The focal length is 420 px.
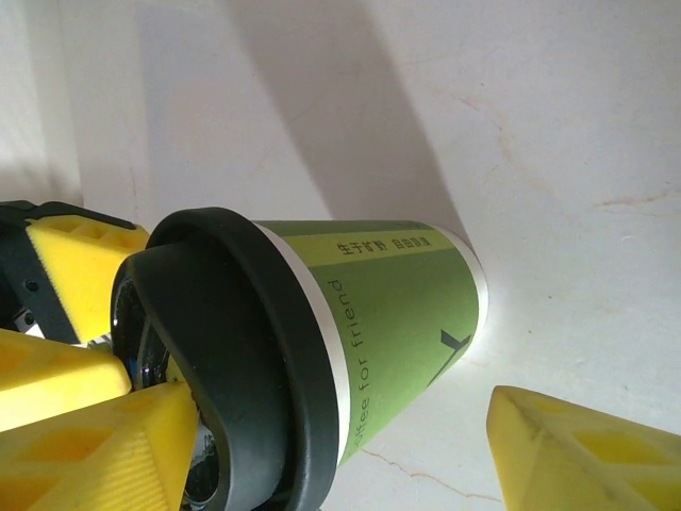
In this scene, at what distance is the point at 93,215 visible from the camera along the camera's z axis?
0.588 feet

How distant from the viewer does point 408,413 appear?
20.9cm

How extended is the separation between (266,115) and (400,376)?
0.640ft

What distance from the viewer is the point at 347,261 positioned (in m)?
0.110

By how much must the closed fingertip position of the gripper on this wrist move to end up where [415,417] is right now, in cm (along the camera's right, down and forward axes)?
(3.7, 4.7, 11.2)

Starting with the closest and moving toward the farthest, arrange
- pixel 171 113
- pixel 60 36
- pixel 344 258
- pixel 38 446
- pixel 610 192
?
pixel 38 446, pixel 344 258, pixel 610 192, pixel 171 113, pixel 60 36

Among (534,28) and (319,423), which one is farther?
(534,28)

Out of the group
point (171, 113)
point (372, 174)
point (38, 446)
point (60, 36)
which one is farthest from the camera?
point (60, 36)

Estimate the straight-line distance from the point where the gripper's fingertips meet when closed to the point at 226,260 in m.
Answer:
0.042

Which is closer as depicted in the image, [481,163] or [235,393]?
[235,393]

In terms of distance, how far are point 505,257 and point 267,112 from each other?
16.6cm

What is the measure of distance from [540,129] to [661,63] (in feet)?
0.118

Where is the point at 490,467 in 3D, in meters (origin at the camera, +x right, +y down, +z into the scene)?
(0.066, 0.092, 0.180)

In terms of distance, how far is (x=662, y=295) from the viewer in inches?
5.01

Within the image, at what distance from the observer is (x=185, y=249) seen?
9.8 cm

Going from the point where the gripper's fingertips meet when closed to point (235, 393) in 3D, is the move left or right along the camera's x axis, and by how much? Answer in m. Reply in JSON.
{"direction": "left", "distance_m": 0.021}

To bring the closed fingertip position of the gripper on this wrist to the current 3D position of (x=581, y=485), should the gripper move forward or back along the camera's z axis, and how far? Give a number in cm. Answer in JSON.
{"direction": "back", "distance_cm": 3.3}

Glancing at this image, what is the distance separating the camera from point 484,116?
15.8 cm

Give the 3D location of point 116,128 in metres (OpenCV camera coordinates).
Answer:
(-0.238, -0.136, 0.444)

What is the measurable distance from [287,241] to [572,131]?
4.10 inches

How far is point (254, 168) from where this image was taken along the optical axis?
27.1cm

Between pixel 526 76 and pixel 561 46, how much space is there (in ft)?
0.044

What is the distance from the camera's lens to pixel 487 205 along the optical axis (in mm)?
163

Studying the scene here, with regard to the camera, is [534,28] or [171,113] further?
[171,113]

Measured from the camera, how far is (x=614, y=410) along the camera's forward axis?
0.142 m

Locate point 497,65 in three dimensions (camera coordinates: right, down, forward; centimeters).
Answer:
(5.8, -7.0, 15.2)
